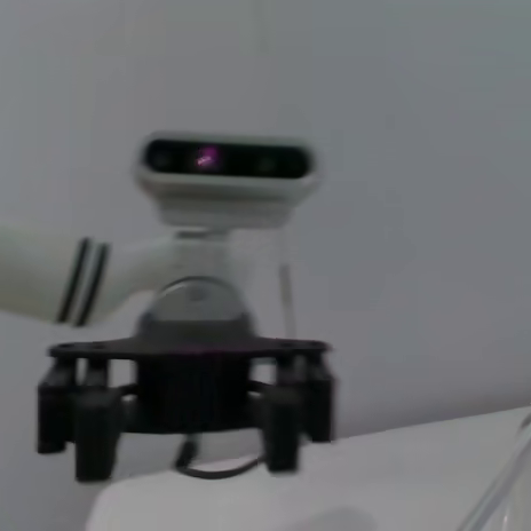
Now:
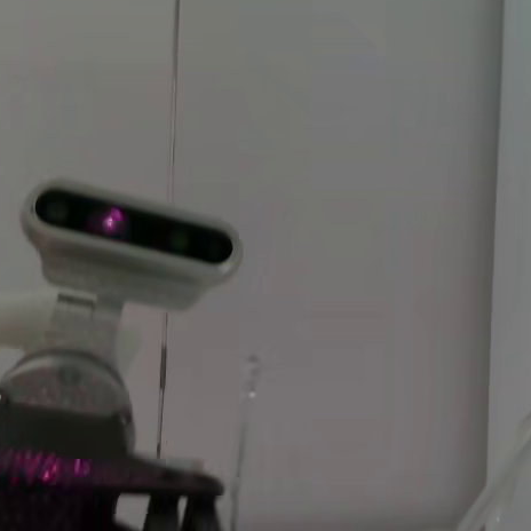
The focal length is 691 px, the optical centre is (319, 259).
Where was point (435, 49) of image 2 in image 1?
out of view
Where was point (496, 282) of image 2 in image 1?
out of view
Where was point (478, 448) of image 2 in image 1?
out of view
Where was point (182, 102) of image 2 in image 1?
[271, 13]
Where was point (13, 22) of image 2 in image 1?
out of view
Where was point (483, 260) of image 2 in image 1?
out of view
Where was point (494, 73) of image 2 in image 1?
out of view
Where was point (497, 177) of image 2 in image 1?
out of view
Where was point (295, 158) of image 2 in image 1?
[390, 47]
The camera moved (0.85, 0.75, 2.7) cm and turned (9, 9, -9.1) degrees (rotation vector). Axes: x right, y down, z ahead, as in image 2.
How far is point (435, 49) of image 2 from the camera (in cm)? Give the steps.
In image 1: out of view, so can't triangulate
Estimated depth ≈ 78.3 cm
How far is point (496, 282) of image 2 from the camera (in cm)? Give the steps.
In image 1: out of view, so can't triangulate
Estimated depth ≈ 79.9 cm
